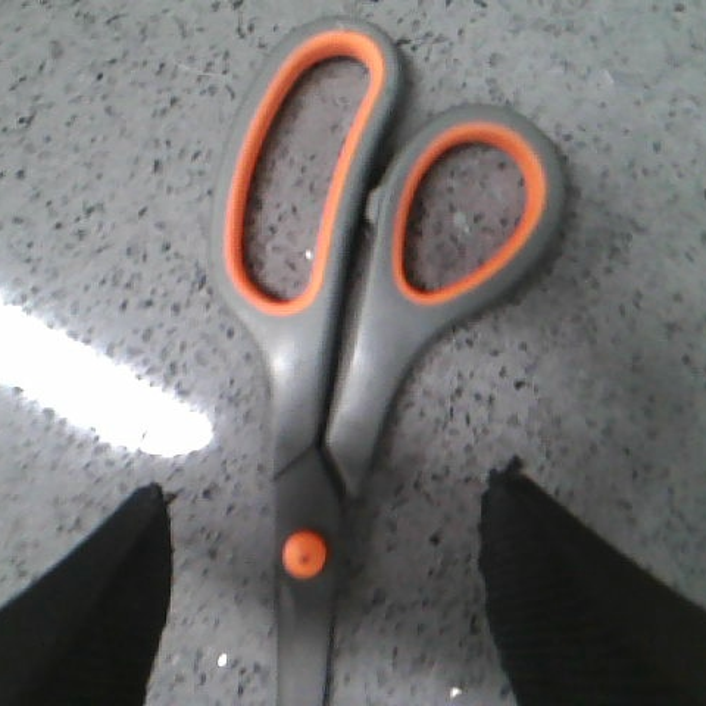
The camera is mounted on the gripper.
Compute the distance from the fingertips to the scissors located at column 334, row 386. In cm, please. Just the number. -> 5.4
